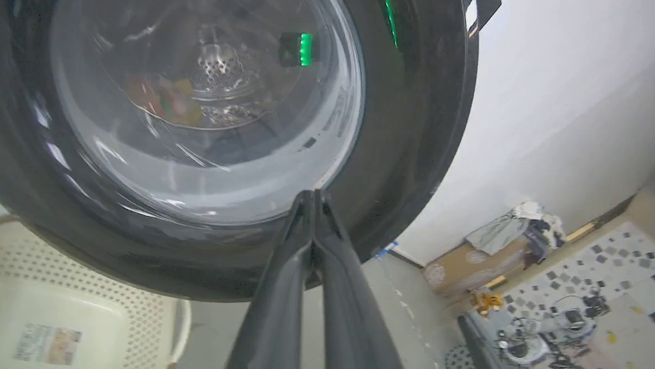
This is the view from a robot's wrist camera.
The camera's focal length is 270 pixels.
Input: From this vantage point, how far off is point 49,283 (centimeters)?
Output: 42.7cm or so.
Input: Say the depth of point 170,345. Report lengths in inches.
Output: The depth is 16.7in.
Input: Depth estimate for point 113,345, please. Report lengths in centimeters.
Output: Approximately 47.1cm.
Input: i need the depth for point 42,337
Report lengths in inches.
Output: About 15.5in.
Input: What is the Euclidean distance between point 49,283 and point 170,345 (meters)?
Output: Around 0.240m, point to point.
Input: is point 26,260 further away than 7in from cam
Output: yep
